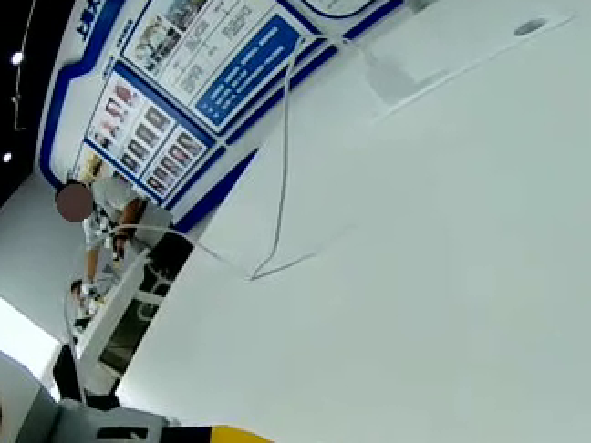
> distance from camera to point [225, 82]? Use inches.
97.5 inches.
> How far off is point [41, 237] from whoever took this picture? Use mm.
3735 millimetres.
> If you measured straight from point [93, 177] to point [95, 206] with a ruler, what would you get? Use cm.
166.9 centimetres.
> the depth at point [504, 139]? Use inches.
8.8 inches.
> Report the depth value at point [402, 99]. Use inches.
15.9 inches.
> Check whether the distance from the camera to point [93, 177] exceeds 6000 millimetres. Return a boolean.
False
